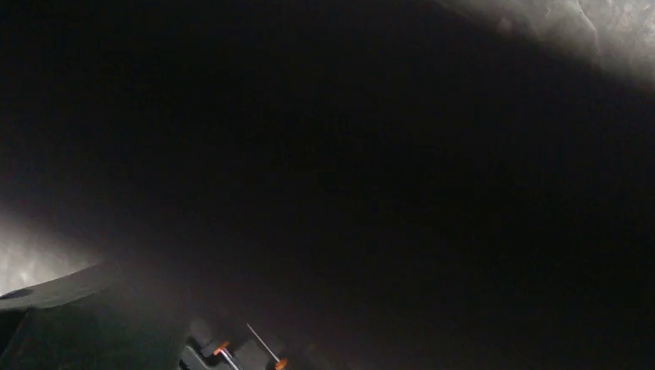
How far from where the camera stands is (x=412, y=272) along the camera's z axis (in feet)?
0.856

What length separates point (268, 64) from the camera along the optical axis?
0.887 feet

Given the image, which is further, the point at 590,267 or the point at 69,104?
the point at 69,104

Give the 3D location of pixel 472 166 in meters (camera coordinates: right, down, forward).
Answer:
(0.099, -0.012, 0.248)

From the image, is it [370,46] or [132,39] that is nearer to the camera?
[370,46]

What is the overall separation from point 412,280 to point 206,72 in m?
0.218

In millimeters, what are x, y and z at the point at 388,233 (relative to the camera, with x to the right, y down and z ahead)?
(44, 35, 262)

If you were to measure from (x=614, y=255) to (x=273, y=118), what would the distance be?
24.9 centimetres

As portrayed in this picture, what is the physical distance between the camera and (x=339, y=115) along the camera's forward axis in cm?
26.3

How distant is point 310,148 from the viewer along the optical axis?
0.884 feet

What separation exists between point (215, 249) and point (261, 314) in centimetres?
6.2

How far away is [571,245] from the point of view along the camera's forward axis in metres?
0.239

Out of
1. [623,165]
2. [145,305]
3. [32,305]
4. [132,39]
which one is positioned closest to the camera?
[32,305]

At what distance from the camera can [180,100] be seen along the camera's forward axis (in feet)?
0.938

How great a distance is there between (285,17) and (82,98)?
7.19 inches

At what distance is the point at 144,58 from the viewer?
28.9cm

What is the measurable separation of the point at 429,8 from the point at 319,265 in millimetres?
196

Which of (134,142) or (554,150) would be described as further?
(134,142)

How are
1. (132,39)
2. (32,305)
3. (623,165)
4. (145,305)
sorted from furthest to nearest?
(132,39) > (623,165) > (145,305) > (32,305)

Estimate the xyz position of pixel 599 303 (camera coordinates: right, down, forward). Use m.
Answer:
(0.180, 0.078, 0.238)

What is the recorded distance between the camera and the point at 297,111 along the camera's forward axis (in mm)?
269

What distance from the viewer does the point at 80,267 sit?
1.045 feet

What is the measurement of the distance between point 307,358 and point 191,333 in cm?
8.8
